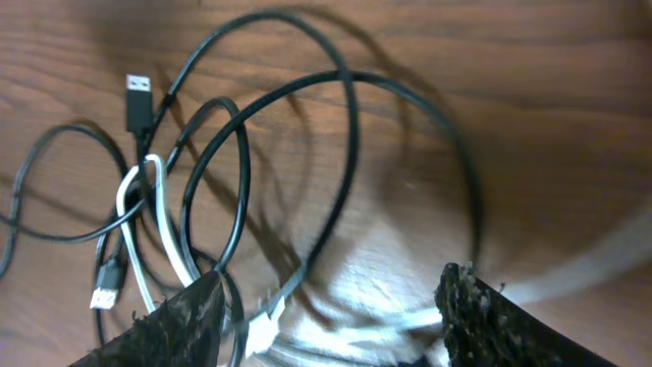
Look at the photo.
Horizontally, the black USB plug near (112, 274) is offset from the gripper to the left.
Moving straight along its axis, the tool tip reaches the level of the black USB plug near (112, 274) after 4.0 in.
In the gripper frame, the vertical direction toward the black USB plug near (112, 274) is down.
